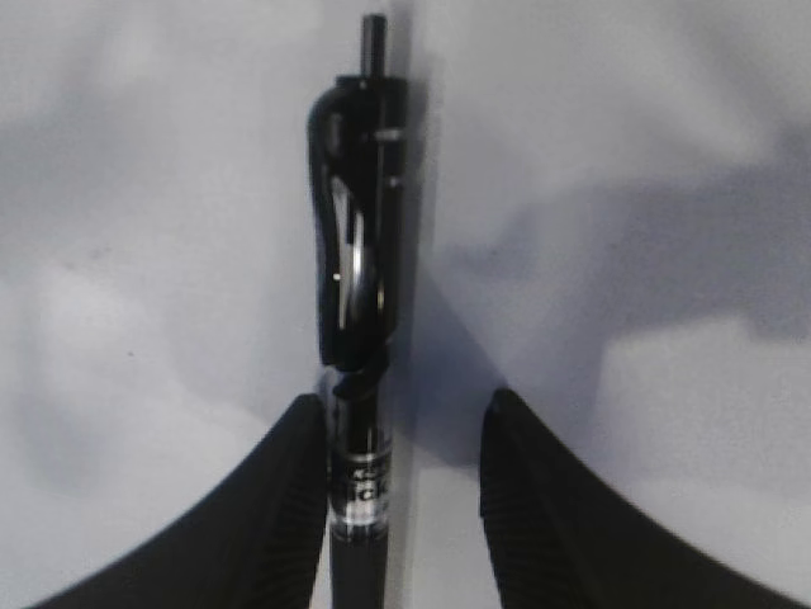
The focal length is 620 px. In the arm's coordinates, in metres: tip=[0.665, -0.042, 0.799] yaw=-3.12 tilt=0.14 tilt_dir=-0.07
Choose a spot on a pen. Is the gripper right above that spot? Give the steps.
Pen: pixel (360, 319)
Spot straight below the gripper: (401, 411)
Gap right in the picture ≈ -0.006 m
Gap up in the picture ≈ 0.024 m
Picture right, in the arm's axes = (cos(yaw), sin(yaw)) = (cos(-3.12), sin(-3.12)) = (-1.000, -0.022)
Picture up, in the arm's axes = (-sin(yaw), cos(yaw)) = (0.022, -1.000)
Move = gap right × picture right + gap up × picture up = -0.006 × (-1.000, -0.022) + 0.024 × (0.022, -1.000) = (0.007, -0.024) m
New position = tip + move = (0.665, -0.042) + (0.007, -0.024) = (0.672, -0.066) m
Length of the move = √(0.007² + (-0.024)²) = 0.025 m
Lined up (within 0.02 m)? 0.025 ≥ 0.02, so no
